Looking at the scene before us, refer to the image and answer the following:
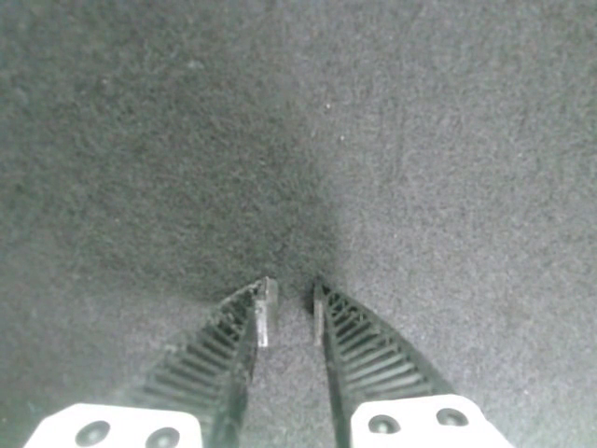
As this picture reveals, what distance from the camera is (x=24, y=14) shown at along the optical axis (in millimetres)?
116

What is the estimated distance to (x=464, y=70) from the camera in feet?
0.424

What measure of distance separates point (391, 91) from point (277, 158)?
40 millimetres

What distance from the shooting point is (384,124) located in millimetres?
129

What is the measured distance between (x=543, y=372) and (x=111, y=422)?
14.8 centimetres

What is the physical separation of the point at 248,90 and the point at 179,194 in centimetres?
3.7

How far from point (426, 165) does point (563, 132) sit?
45mm

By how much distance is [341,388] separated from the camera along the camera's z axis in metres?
0.087

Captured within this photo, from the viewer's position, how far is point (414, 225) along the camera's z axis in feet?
0.448

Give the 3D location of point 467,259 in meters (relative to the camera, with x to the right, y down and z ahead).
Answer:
(0.058, 0.014, 0.141)

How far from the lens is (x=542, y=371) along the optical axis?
15.5 centimetres

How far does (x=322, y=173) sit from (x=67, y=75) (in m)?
0.076

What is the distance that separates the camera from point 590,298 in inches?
5.82

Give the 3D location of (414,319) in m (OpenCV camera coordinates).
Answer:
(0.040, 0.034, 0.142)

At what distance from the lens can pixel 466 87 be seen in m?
0.130

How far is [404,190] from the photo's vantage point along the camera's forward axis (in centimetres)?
13.5

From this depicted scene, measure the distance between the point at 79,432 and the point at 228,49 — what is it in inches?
3.92

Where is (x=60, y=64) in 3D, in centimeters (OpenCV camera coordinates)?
(-6.5, -4.2, 11.8)
